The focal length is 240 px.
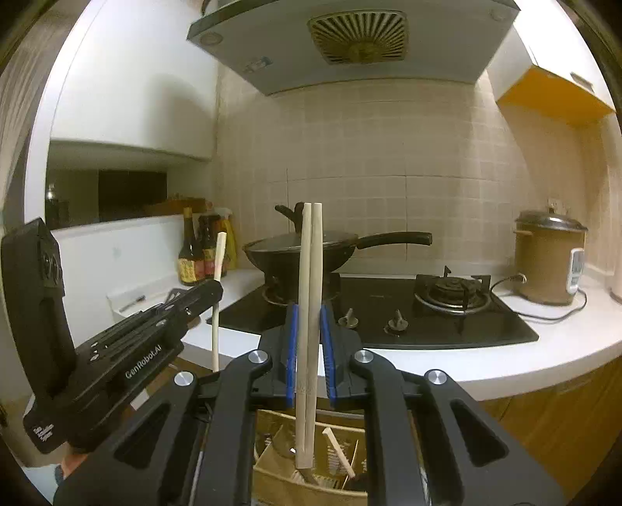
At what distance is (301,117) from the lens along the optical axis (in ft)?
2.80

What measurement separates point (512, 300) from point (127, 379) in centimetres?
76.5

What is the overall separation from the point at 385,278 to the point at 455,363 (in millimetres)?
487

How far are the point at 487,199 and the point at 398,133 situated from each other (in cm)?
41.9

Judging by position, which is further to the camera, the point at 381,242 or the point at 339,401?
the point at 381,242

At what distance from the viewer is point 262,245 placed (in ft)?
1.98

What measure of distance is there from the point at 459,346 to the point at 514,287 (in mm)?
444

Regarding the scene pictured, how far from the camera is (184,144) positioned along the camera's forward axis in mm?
806

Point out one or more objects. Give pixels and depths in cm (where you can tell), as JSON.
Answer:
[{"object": "woven utensil basket", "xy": [273, 478]}, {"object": "black gas stove", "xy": [428, 322], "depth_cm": 44.8}, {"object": "lidded black wok", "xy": [294, 253]}, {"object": "brown rice cooker", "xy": [548, 260]}]

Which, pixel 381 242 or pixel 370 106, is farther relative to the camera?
pixel 370 106

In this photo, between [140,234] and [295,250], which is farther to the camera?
[140,234]

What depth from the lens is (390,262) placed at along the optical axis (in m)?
0.86

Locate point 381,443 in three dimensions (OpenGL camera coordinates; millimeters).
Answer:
(17, -46, -42)

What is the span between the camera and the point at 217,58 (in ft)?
1.77

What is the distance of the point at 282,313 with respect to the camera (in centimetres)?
55.3

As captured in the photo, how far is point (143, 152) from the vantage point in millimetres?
661

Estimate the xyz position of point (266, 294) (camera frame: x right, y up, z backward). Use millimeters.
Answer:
(-126, -117, -672)

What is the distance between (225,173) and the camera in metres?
1.00
